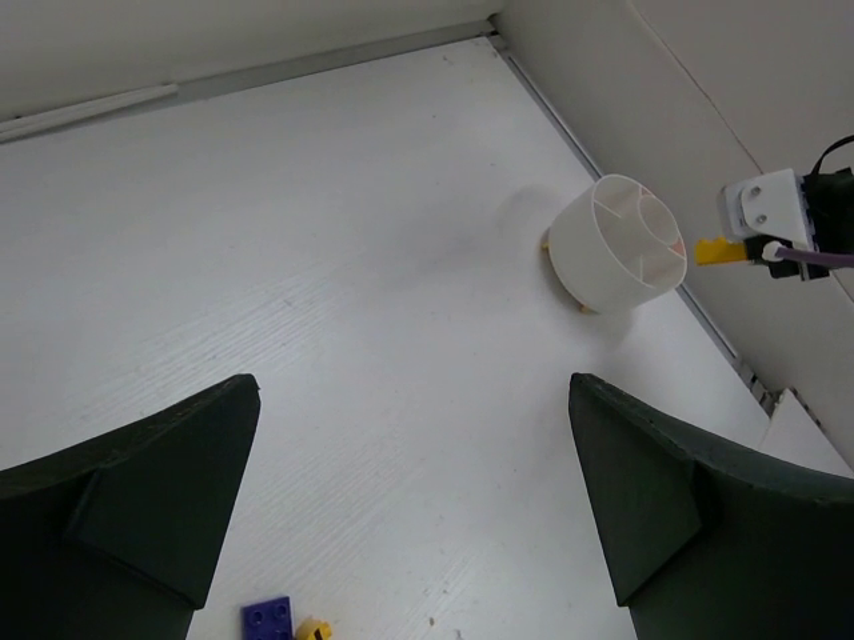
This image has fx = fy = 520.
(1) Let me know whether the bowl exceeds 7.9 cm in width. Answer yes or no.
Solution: Yes.
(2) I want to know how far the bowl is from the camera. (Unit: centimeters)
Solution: 58.1 cm.
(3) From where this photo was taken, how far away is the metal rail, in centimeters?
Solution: 78.9 cm.
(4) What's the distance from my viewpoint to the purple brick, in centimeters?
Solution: 34.9 cm.
